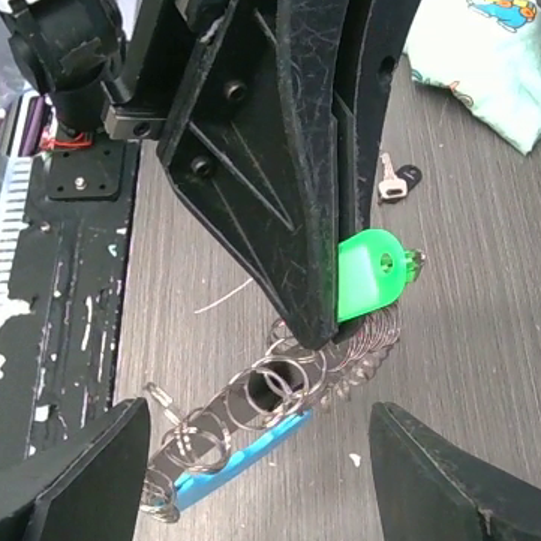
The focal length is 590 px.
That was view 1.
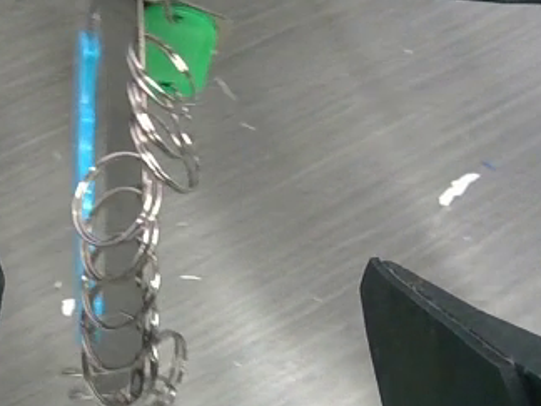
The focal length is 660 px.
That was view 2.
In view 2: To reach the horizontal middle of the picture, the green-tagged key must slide right.
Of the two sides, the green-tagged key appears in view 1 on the right.
